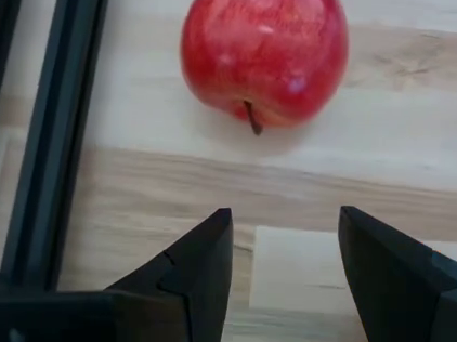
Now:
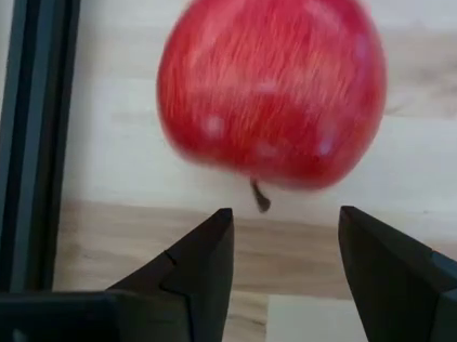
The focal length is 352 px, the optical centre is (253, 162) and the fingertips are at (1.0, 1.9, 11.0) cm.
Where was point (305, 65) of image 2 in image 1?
[293, 22]
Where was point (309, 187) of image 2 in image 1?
[292, 116]
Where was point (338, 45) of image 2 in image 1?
[315, 10]
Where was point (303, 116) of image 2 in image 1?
[290, 56]
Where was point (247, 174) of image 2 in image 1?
[247, 95]
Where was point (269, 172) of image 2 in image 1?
[263, 98]
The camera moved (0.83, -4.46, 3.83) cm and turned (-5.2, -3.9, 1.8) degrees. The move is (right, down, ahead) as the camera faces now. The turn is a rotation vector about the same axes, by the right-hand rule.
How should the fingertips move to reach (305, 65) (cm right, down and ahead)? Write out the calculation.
In image 1: (293, 22)
Lens distortion: small
Without the rotation = (293, 22) rotated by (5.2, 3.9, -1.8) degrees = (315, -20)
Parallax in y = -20 - 65 = -85 px
Pixels from centre = -20 - 162 = -182 px
Depth = (focal length * move down - pixels from centre * move ahead) / parallax = (352 * (-4.46) - (-182) * 3.83) / (-85) = (-1569.92 - (-697.06)) / (-85) = -872.86 / (-85) = 10.3 cm
Right of the camera = (x - centre x) * depth / focal length = (305 - 253) * 10.3 / 352 = 1.5 cm
Down from the camera = (y - centre y) * depth / focal length = (65 - 162) * 10.3 / 352 = -2.8 cm
From the fingertips = (right, down, depth) - fingertips = (1.5, -2.8, 10.3) - (1.0, 1.9, 11.0) = (0.5, -4.7, -0.7) cm
Would the fingertips close on that exact spot? no
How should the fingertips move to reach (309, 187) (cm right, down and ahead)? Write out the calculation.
In image 1: (292, 116)
Lens distortion: small
Without the rotation = (292, 116) rotated by (5.2, 3.9, -1.8) degrees = (315, 81)
Parallax in y = 81 - 187 = -106 px
Pixels from centre = 81 - 162 = -81 px
Depth = (focal length * move down - pixels from centre * move ahead) / parallax = (352 * (-4.46) - (-81) * 3.83) / (-106) = (-1569.92 - (-310.23)) / (-106) = -1259.69 / (-106) = 11.9 cm
Right of the camera = (x - centre x) * depth / focal length = (309 - 253) * 11.9 / 352 = 1.9 cm
Down from the camera = (y - centre y) * depth / focal length = (187 - 162) * 11.9 / 352 = 0.8 cm
From the fingertips = (right, down, depth) - fingertips = (1.9, 0.8, 11.9) - (1.0, 1.9, 11.0) = (0.9, -1.1, 0.9) cm
Would the fingertips close on that exact spot? maybe
